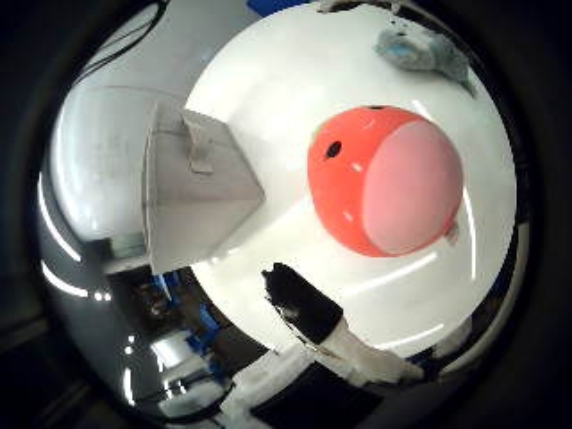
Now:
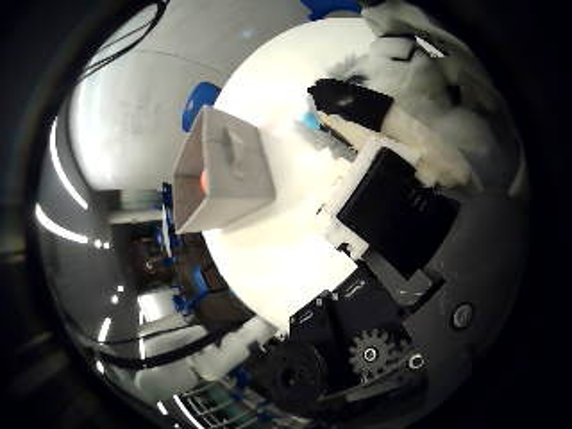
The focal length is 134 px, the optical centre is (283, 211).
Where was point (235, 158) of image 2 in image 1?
[192, 145]
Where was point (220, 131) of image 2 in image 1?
[175, 122]
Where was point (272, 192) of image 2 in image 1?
[259, 190]
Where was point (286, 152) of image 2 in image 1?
[267, 135]
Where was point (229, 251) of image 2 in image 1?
[223, 286]
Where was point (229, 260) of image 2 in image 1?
[226, 296]
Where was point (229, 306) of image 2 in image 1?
[245, 338]
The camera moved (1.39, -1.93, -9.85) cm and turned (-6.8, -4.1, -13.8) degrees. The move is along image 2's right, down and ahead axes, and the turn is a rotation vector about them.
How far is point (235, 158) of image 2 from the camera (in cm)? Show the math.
Match in image 1: (192, 145)
Lens distortion: too large to triangulate
Depth ≈ 23.2 cm
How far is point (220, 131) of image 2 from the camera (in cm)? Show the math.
Match in image 1: (175, 122)
Lens distortion: too large to triangulate
Depth ≈ 22.9 cm
